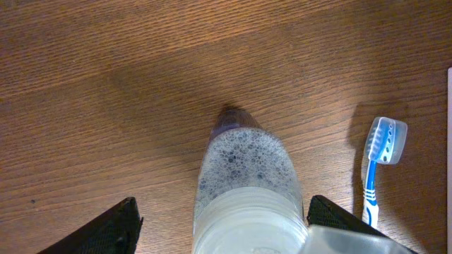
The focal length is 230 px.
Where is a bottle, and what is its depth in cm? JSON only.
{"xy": [248, 222], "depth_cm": 7.7}
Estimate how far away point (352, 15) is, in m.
0.178
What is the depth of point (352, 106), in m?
0.188
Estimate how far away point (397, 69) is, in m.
0.184
